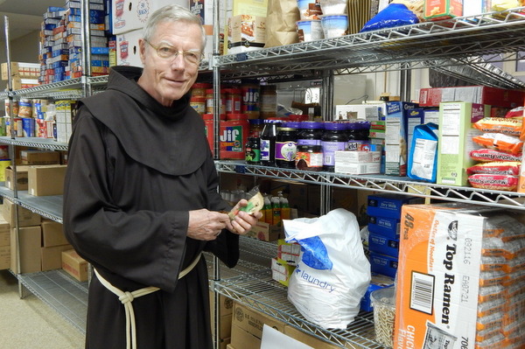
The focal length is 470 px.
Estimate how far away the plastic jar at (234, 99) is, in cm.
238.1
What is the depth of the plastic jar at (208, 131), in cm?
227.1
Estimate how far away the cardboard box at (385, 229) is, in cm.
181.4
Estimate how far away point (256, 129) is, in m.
2.31
